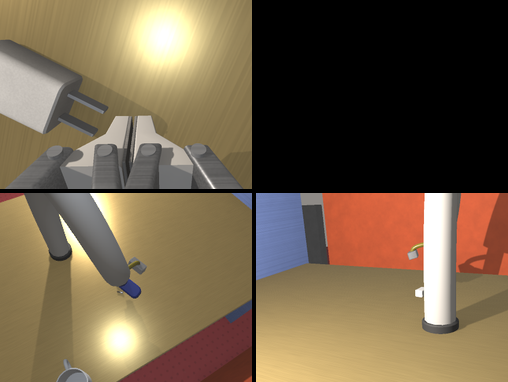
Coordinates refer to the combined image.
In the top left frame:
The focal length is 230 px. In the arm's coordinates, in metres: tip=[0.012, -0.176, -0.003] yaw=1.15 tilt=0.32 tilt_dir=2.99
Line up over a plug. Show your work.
Plug: pixel (36, 89)
Going straight down, the gripper lands at: (143, 112)
Gap right in the image ≈ -0.040 m
Gap up in the image ≈ 0.017 m
Image right, in the arm's axes = (cos(yaw), sin(yaw)) = (cos(1.15), sin(1.15)) = (0.408, 0.913)
Image up, in the arm's axes = (-sin(yaw), cos(yaw)) = (-0.913, 0.408)
Move = gap right × image right + gap up × image up = -0.040 × (0.408, 0.913) + 0.017 × (-0.913, 0.408) = (-0.032, -0.030) m
Target = tip + move = (0.012, -0.176) + (-0.032, -0.030) = (-0.020, -0.206) m
Length of the move = √((-0.032)² + (-0.030)²) = 0.044 m
Already lined up (within 0.02 m)? 0.044 ≥ 0.02, so no
